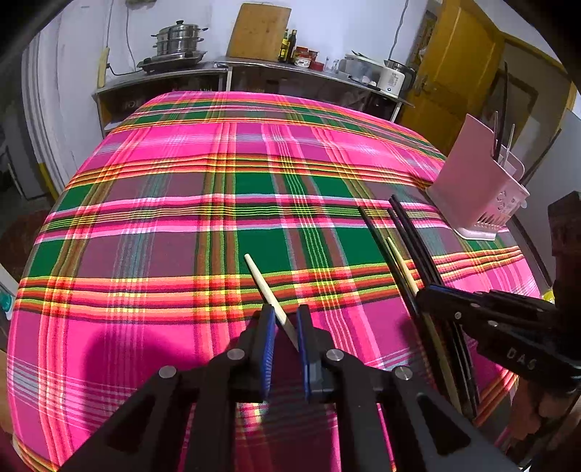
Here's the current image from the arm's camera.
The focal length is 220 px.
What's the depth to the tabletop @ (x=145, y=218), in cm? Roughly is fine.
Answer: 15 cm.
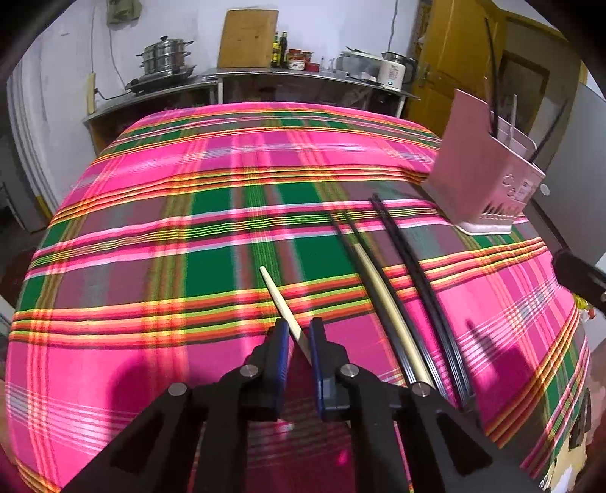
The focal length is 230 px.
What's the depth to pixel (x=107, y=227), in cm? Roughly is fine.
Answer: 16 cm.
